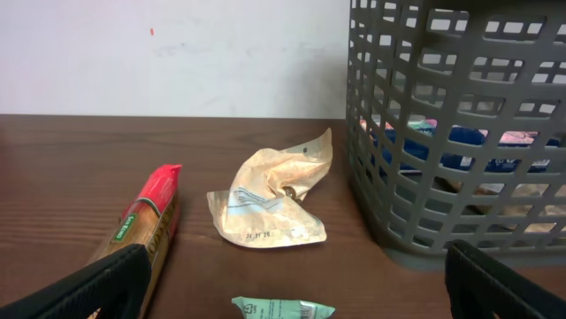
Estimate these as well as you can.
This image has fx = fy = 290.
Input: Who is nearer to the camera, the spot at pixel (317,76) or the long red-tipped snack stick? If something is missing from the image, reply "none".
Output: the long red-tipped snack stick
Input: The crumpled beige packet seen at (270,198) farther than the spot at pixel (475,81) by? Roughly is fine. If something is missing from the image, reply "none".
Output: roughly 15 centimeters
